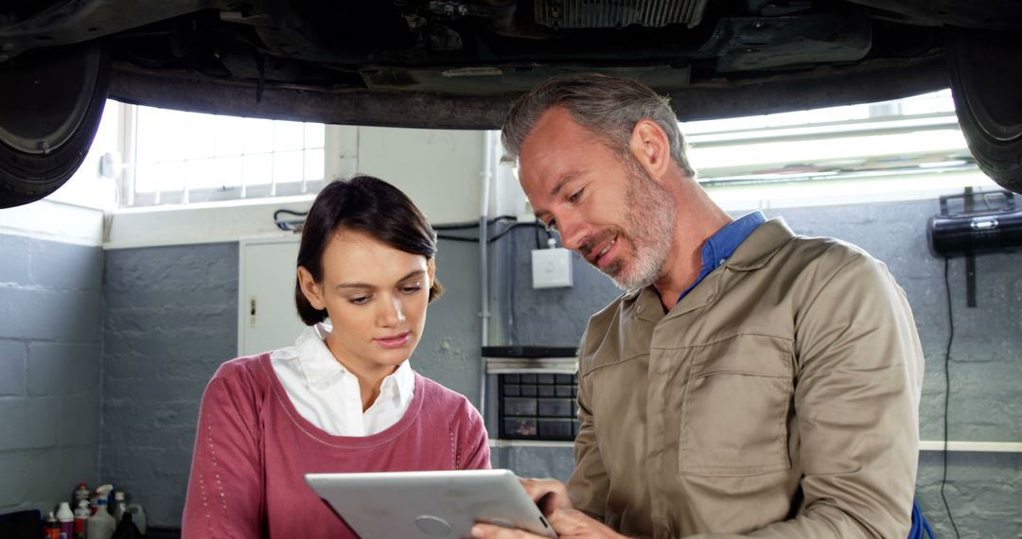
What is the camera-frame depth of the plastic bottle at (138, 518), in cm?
450.8
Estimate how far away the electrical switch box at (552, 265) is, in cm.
364.3
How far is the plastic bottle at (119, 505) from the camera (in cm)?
448.6
